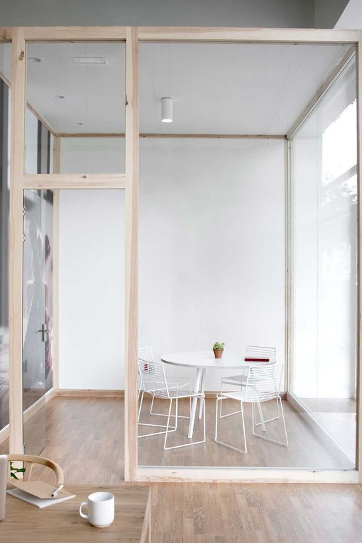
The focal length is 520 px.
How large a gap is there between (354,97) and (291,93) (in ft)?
1.53

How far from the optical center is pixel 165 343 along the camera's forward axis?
12.8ft

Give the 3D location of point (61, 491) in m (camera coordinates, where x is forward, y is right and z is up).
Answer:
(1.74, -0.41, -0.75)

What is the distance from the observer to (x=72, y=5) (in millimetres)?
5071

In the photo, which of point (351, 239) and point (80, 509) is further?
point (351, 239)

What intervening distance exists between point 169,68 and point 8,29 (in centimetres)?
123

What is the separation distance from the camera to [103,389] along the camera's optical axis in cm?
389

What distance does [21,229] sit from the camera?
12.6 ft

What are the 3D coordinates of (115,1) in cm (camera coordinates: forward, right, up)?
(508, -64, 263)

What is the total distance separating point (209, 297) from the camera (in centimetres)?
389

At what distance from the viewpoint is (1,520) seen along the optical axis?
5.08ft

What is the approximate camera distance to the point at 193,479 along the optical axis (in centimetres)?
380

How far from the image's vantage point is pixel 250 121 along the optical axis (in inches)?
155

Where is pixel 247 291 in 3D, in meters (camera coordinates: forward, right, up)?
(3.89, 0.49, -0.15)

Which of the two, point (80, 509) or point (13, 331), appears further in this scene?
point (13, 331)

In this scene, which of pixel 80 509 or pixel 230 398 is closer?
pixel 80 509

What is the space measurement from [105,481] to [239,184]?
2.38m

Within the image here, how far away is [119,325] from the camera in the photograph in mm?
3879

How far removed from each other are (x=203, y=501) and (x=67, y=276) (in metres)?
1.87

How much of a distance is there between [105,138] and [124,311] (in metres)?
1.31

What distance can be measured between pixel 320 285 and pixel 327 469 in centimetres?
138
